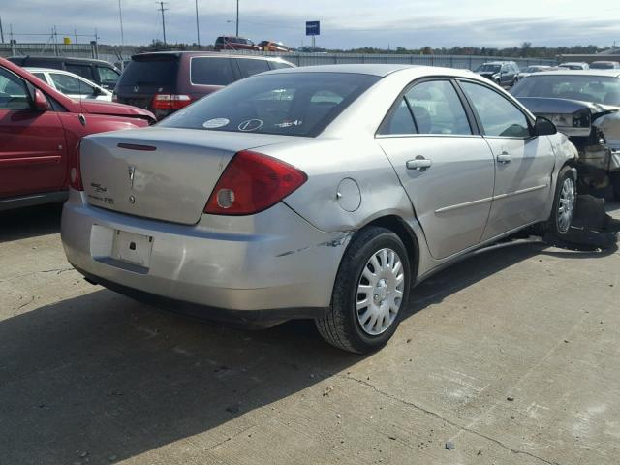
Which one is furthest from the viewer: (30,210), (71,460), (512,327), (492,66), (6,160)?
(492,66)

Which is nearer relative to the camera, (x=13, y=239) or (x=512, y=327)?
(x=512, y=327)

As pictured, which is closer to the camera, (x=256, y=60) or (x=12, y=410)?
(x=12, y=410)

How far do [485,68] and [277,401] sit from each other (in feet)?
117

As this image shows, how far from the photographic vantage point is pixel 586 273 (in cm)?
515

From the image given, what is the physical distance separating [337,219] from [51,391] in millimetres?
1654

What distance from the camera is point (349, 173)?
3.25 meters

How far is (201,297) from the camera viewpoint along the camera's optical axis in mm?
3008

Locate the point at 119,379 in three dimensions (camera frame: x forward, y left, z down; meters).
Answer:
(3.27, 0.98, 0.76)

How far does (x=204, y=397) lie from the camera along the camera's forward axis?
10.2 ft

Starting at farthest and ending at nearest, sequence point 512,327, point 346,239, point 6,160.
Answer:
1. point 6,160
2. point 512,327
3. point 346,239

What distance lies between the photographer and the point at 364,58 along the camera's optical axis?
34.3 metres

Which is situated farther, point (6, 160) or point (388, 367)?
point (6, 160)

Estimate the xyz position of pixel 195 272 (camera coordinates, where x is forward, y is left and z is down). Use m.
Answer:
(2.98, 0.54, 0.19)

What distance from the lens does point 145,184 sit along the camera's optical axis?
3217mm

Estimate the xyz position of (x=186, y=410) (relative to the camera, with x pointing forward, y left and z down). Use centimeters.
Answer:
(299, 58, 84)

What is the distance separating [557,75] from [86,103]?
21.0 ft

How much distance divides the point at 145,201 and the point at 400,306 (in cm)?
157

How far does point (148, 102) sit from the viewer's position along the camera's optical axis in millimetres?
9453

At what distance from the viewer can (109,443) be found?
107 inches

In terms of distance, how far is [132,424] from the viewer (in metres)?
2.86

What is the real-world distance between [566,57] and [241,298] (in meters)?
60.9

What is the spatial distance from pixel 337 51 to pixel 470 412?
56.1m
